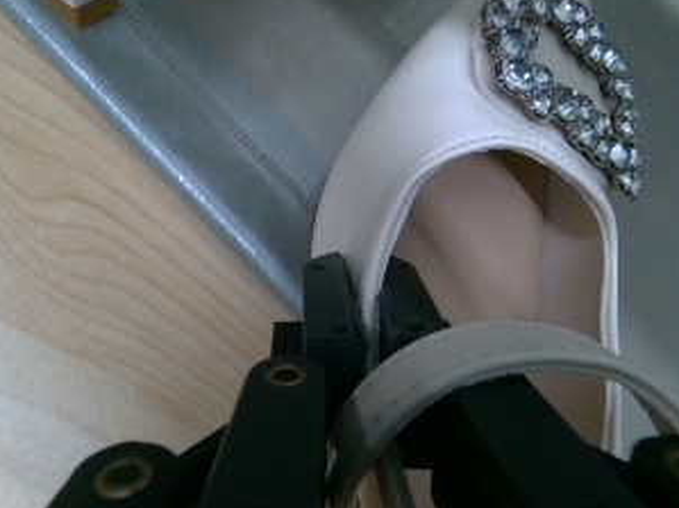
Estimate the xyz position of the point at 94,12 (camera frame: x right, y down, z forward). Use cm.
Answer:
(-7.3, -7.2, 14.2)

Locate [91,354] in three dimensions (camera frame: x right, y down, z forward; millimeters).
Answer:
(-68, 28, 131)

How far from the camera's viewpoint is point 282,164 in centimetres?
15.5

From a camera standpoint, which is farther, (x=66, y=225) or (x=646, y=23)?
(x=646, y=23)

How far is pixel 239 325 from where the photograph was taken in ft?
0.47

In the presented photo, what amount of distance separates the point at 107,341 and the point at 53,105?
7.2cm

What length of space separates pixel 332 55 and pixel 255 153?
1.79 inches

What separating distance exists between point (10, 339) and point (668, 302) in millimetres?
218

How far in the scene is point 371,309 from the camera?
0.09 meters

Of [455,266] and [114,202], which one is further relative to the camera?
[455,266]

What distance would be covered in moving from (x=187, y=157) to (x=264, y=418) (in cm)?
10.5

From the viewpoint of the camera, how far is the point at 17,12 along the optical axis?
0.14 metres

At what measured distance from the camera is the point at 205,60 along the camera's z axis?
15.5 centimetres

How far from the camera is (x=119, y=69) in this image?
0.479 feet

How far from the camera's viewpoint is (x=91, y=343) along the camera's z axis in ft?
0.43

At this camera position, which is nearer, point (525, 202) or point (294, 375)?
point (294, 375)

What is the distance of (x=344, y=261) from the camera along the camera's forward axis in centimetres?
11.3
